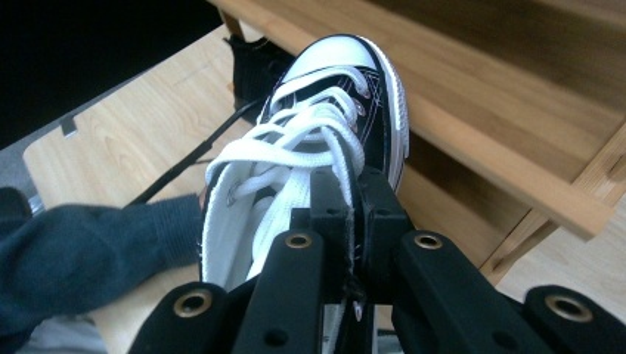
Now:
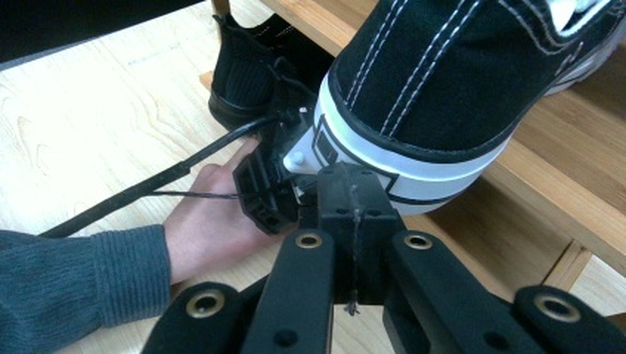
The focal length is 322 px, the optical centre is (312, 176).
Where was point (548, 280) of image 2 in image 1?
[529, 213]
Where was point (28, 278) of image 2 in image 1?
[117, 227]
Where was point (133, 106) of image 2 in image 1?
[179, 116]
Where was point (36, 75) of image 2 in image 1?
[113, 105]
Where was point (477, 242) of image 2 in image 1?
[462, 187]
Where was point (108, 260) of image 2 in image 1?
[163, 216]
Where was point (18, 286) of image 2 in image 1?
[112, 232]
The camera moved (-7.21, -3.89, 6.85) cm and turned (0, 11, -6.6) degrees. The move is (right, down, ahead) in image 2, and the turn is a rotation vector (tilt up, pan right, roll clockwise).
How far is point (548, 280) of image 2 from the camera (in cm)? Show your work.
Same point in image 1: (529, 213)
Lens distortion: small
With the camera's turn undone = (529, 213) rotated by (0, -11, 6.6) degrees = (444, 228)
Parallax in x = 444 - 548 = -104 px
Pixels from centre = 444 - 312 = 132 px
Depth = (focal length * move right - pixels from centre * move ahead) / parallax = (322 * (-7.21) - 132 * 6.85) / (-104) = (-2321.62 - 904.2) / (-104) = -3225.82 / (-104) = 31.0 cm
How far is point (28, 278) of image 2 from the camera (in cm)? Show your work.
Same point in image 1: (117, 227)
Lens distortion: small
With the camera's turn undone = (117, 227) rotated by (0, -11, 6.6) degrees = (14, 205)
Parallax in y = 205 - 278 = -73 px
Pixels from centre = 205 - 176 = 29 px
Depth = (focal length * move down - pixels from centre * move ahead) / parallax = (322 * (-3.89) - 29 * 6.85) / (-73) = (-1252.58 - 198.65) / (-73) = -1451.23 / (-73) = 19.9 cm
